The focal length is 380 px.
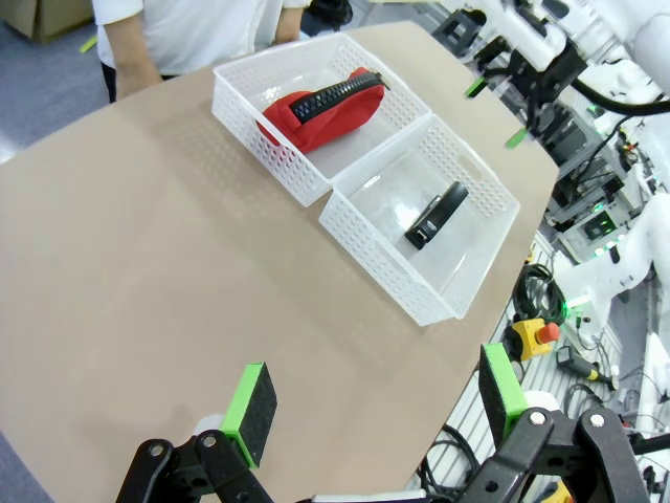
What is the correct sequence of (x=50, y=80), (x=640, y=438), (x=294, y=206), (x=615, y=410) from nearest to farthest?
1. (x=294, y=206)
2. (x=640, y=438)
3. (x=615, y=410)
4. (x=50, y=80)

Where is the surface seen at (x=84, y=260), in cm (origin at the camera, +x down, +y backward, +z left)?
(0.3, -33.3, 26.1)

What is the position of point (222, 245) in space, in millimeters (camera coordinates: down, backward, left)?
(-13, -411, 127)

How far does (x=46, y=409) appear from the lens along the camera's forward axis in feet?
0.842

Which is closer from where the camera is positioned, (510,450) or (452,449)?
(510,450)

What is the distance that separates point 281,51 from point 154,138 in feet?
0.729

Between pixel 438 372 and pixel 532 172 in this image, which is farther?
pixel 532 172

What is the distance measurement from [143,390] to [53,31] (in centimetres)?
213.6

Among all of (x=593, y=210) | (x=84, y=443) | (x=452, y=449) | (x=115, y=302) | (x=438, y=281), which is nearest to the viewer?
(x=84, y=443)

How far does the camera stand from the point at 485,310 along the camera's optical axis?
0.545 metres

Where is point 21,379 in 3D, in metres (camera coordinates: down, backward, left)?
(0.115, -0.255, 0.297)

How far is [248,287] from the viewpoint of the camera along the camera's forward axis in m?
0.403

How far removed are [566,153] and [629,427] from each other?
248.8 centimetres

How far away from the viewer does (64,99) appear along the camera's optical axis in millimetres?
1331

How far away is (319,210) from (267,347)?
195 millimetres

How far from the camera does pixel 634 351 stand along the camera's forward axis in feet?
7.937

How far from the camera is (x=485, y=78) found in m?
0.442

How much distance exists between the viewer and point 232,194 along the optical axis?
44.4 cm

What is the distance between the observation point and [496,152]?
776 millimetres

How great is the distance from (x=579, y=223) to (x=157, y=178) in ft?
9.154

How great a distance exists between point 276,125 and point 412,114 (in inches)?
10.51

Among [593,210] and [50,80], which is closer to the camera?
[50,80]

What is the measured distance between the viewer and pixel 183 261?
0.383 metres
